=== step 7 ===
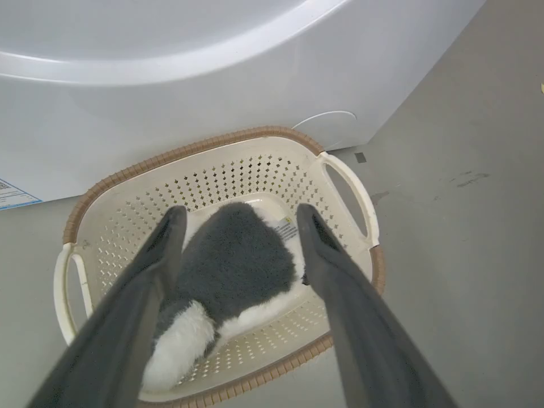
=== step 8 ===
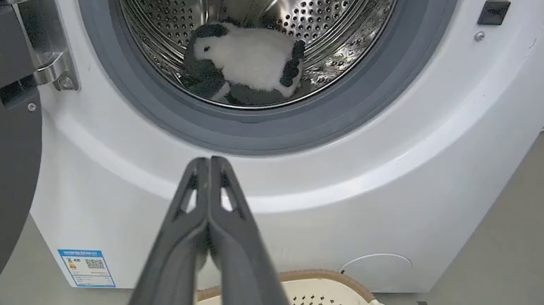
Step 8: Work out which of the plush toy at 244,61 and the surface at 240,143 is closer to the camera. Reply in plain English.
Of the plush toy at 244,61 and the surface at 240,143, the camera is closer to the surface at 240,143.
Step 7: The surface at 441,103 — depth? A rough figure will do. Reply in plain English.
From the lens, the surface at 441,103 is about 61 cm away.
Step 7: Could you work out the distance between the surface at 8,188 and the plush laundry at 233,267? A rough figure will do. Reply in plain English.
The Euclidean distance from the surface at 8,188 to the plush laundry at 233,267 measures 34 cm.
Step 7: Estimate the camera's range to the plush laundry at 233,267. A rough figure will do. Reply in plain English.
The estimated depth of the plush laundry at 233,267 from the camera is 30 cm.
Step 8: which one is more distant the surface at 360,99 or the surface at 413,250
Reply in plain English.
Out of the surface at 360,99 and the surface at 413,250, the one further from the camera is the surface at 413,250.
